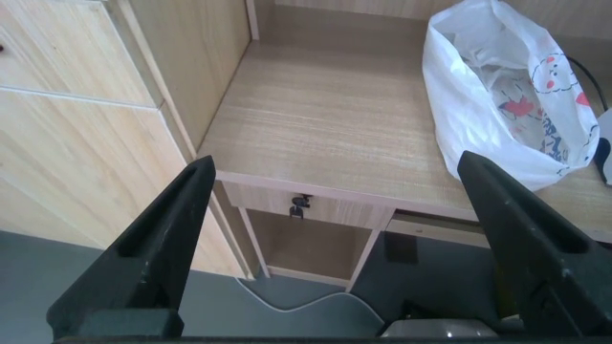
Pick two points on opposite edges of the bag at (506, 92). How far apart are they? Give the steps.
Actual size ≈ 20.3 cm
Endpoints: (435, 125), (568, 65)
Size in pixels = √((568 - 435)² + (125 - 65)²) = 146 px
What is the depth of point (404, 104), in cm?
53.6
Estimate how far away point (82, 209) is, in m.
0.707
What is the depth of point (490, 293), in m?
1.025
